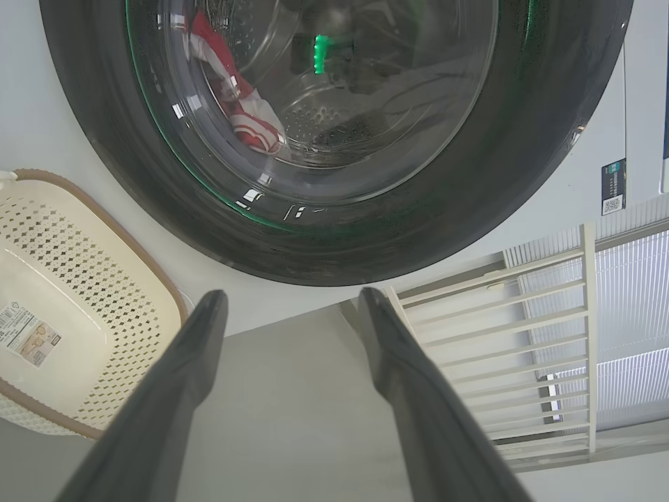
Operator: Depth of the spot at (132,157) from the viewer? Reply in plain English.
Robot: The camera sees the spot at (132,157) at a depth of 32.5 cm.
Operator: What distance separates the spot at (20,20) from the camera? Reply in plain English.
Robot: Relative to the camera, the spot at (20,20) sits at a depth of 28.4 cm.
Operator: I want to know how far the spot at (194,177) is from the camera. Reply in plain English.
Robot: The image puts the spot at (194,177) at a depth of 34.6 cm.
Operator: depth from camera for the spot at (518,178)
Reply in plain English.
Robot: In this image, the depth of the spot at (518,178) is roughly 34.2 cm.
